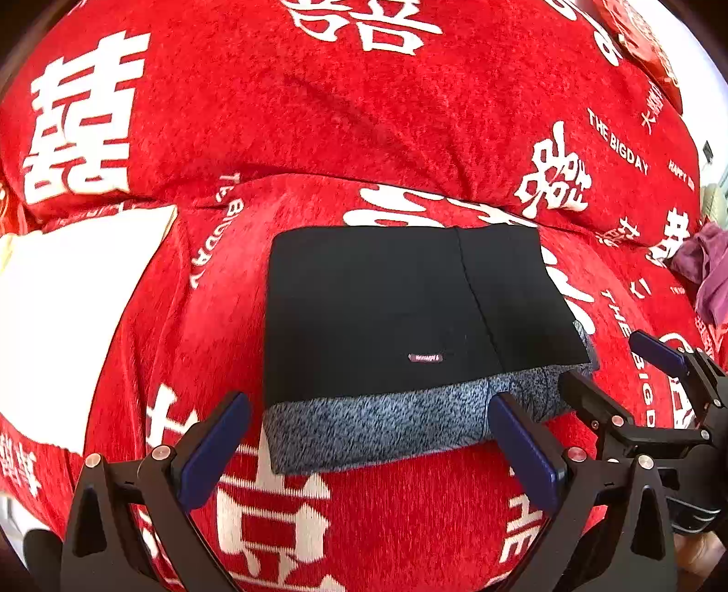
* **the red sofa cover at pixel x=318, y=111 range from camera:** 32.5cm.
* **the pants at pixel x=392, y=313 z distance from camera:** 19.3cm.
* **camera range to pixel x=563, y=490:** 4.9cm.
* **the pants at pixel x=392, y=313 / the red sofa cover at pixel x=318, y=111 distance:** 30.6cm.
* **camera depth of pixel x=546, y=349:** 18.3cm.
